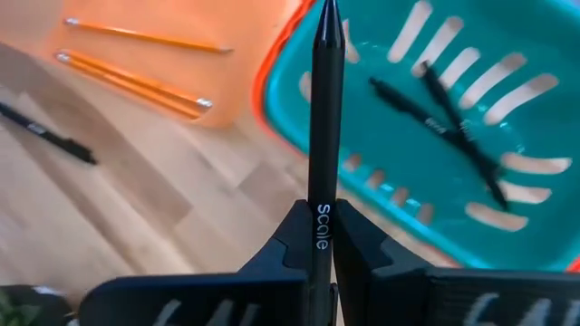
Operator: ok so the spot at pixel (48, 148) and the spot at pixel (459, 258), which one is further away from the camera in this shot
[1] the spot at pixel (48, 148) [2] the spot at pixel (459, 258)
Robot: [1]
Operator: Give me the depth of the spot at pixel (199, 207).
[1] 5 in [2] 11 in
Robot: [2]
Operator: The spot at pixel (508, 162) is how far from the camera?
[1] 10 in [2] 15 in
Robot: [1]
Operator: Between the spot at pixel (196, 29) and the spot at pixel (533, 16), what's closest to the camera?
[1] the spot at pixel (196, 29) [2] the spot at pixel (533, 16)
Robot: [2]
Operator: Tell me the distance between the spot at pixel (459, 258) and the spot at pixel (48, 148).
[1] 10 in [2] 15 in [3] 4 in [4] 6 in
Robot: [2]
